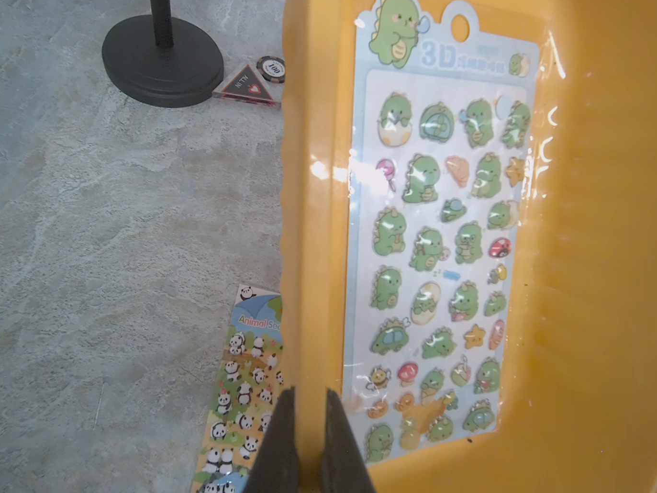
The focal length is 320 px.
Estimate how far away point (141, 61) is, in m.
0.297
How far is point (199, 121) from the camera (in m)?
0.301
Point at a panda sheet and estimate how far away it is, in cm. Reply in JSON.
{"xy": [245, 391], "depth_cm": 20.9}
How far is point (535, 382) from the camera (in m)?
0.184
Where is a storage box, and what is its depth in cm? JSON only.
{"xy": [612, 168], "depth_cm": 15.1}
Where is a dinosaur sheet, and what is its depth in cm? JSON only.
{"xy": [439, 226], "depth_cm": 15.3}
